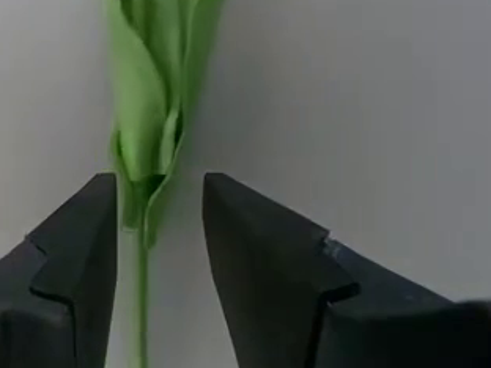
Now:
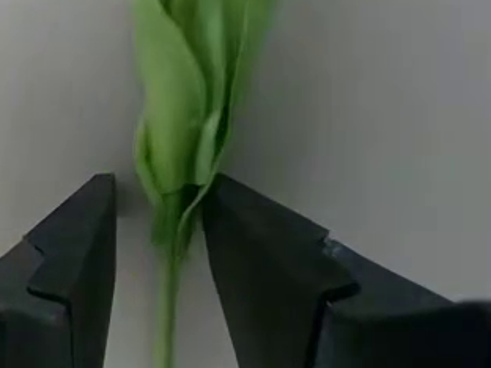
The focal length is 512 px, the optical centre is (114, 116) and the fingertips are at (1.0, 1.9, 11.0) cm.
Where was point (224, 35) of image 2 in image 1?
[179, 42]
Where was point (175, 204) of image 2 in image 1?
[142, 192]
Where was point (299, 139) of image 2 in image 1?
[256, 131]
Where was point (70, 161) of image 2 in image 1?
[58, 160]
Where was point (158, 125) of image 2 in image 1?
[125, 122]
